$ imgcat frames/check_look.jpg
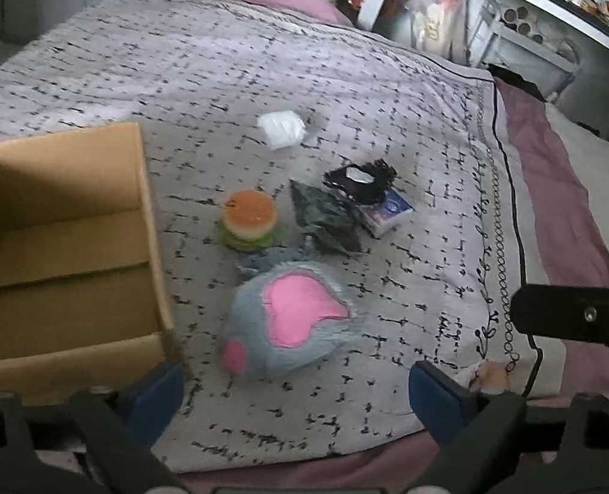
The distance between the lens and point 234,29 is 68 cm.
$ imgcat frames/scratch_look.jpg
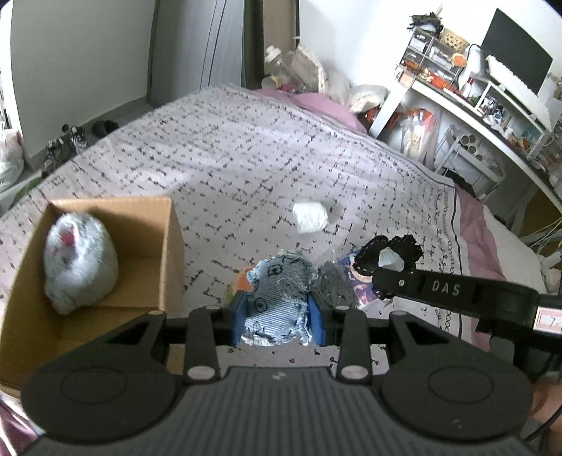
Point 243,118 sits 56 cm from the camera.
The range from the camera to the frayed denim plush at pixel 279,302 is 14 cm.
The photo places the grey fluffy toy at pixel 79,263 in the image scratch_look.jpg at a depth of 19 cm.
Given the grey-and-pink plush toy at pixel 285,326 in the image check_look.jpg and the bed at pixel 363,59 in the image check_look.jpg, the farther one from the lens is the bed.
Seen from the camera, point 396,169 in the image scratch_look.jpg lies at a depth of 57 cm.
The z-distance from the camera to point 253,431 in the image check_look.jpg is 28 cm.
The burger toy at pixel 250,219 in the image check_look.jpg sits 37 cm from the camera.
